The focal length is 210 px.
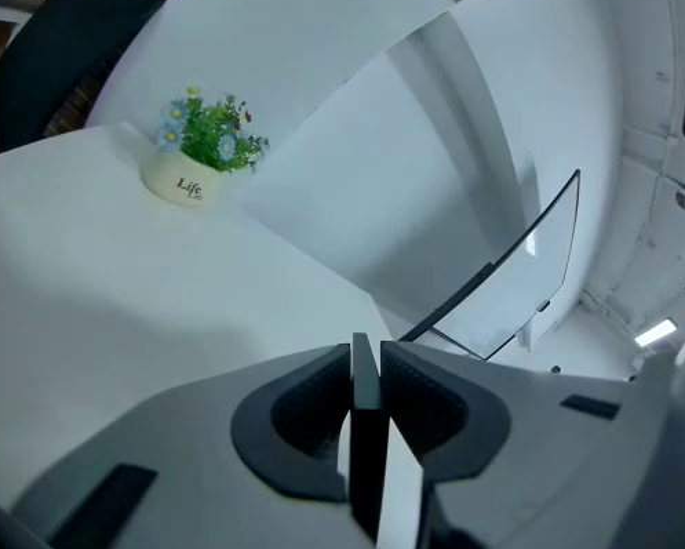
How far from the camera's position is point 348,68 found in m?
0.286

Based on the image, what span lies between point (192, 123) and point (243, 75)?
18.2 centimetres

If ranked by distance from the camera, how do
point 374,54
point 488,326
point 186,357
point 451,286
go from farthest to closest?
point 451,286 → point 488,326 → point 374,54 → point 186,357

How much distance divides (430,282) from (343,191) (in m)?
0.683

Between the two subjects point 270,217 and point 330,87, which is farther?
point 270,217

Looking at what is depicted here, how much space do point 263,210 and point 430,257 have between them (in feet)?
2.425

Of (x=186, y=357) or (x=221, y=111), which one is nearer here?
(x=186, y=357)

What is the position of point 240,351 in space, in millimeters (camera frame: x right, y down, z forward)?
(-113, 87, 220)

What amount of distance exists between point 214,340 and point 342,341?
238 mm

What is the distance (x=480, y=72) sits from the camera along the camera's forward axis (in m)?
0.336

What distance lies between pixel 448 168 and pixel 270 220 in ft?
2.205

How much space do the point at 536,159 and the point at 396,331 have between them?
1148mm

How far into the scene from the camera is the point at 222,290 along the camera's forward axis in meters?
0.254

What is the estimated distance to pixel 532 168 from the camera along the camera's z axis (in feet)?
1.879

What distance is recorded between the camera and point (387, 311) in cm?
108.5

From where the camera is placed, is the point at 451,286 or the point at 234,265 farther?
the point at 451,286

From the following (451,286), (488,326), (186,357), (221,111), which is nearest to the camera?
(186,357)

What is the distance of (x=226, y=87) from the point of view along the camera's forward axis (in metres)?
0.265

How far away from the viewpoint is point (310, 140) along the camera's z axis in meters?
0.514

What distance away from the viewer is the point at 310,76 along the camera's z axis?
28.6 centimetres

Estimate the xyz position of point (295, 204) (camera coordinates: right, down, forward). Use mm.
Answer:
(-151, -218, 630)

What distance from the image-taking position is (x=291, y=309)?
1.134 ft

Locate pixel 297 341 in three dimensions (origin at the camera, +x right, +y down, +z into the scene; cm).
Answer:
(-6.7, 9.8, 30.3)
